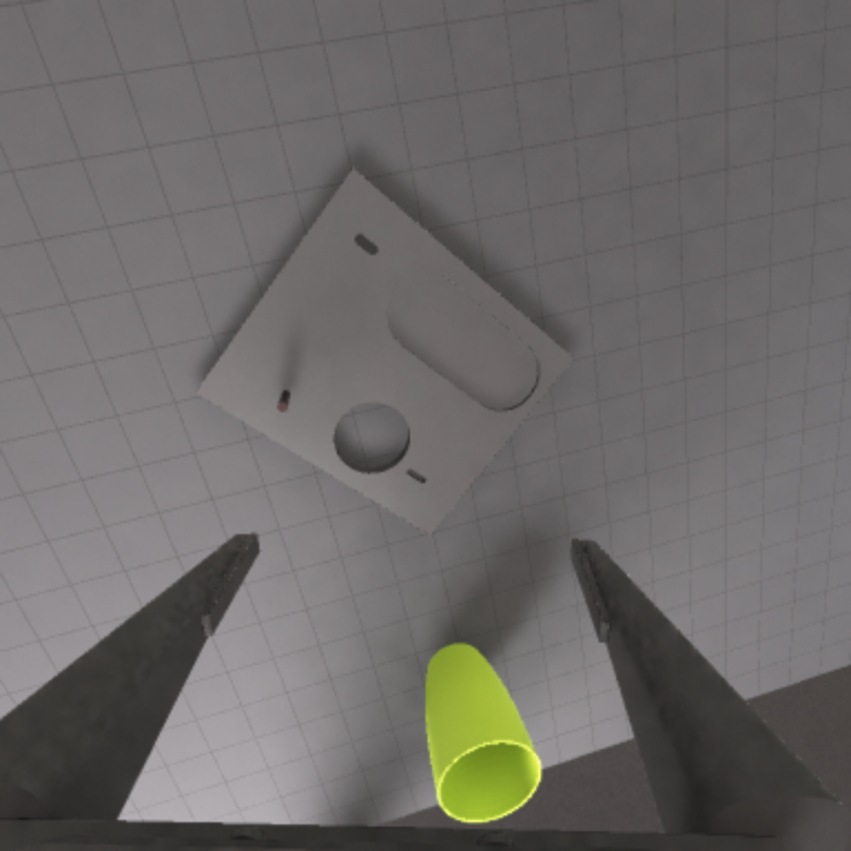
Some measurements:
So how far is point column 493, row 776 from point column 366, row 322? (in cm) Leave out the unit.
33
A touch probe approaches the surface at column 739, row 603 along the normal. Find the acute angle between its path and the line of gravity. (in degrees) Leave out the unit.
0
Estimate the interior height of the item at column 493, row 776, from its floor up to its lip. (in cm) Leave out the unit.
10
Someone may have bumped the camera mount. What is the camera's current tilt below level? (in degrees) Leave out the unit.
69
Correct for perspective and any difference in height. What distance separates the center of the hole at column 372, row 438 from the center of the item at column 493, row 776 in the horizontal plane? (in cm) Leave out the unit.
22
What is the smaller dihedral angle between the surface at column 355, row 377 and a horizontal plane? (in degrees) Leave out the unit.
0
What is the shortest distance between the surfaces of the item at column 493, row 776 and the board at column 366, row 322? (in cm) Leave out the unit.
10
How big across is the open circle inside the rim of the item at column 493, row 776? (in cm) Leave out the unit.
7
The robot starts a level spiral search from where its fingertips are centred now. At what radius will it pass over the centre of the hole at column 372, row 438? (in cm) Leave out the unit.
4
